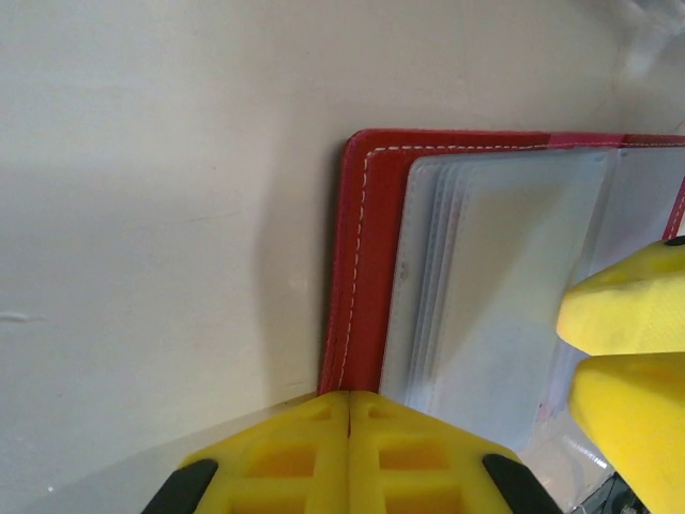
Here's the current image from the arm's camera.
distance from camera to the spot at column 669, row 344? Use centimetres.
10.9 cm
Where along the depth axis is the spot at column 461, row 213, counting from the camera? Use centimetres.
8.5 cm
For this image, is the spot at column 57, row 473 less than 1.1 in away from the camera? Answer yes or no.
no
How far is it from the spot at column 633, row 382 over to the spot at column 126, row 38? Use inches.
3.9 in
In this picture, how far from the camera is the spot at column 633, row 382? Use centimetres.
7.7 cm
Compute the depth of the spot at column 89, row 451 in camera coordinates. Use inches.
2.6 in
